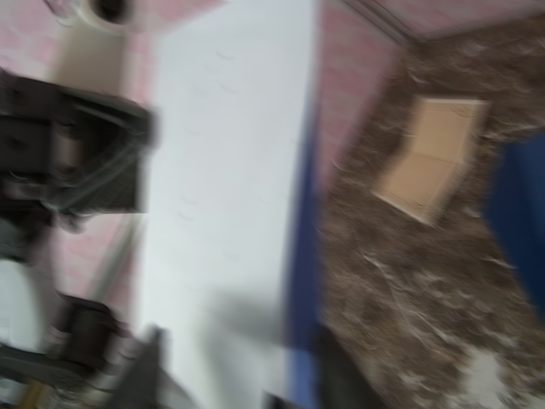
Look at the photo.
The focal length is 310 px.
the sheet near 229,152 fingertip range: 5.6 centimetres
